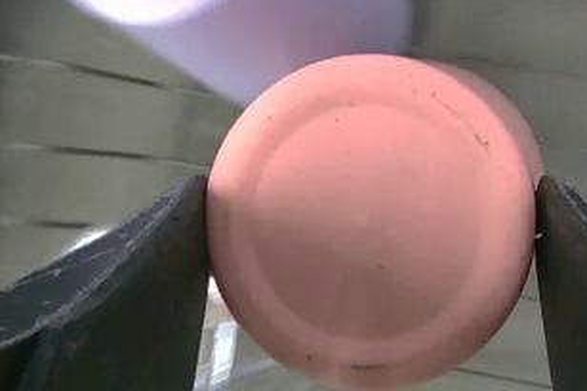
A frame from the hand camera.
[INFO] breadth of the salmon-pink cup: 5.7 cm.
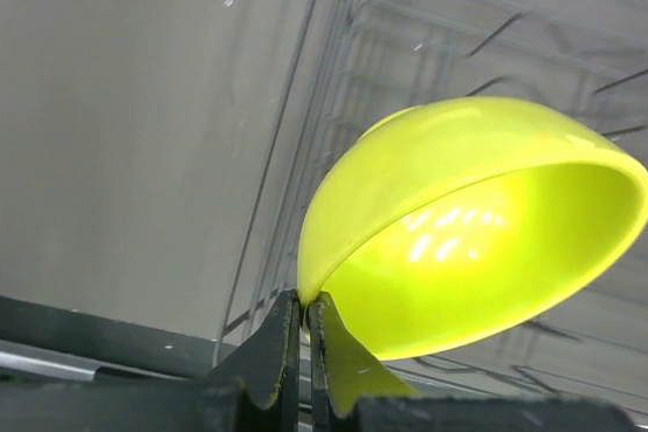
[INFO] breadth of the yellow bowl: 9.1 cm.
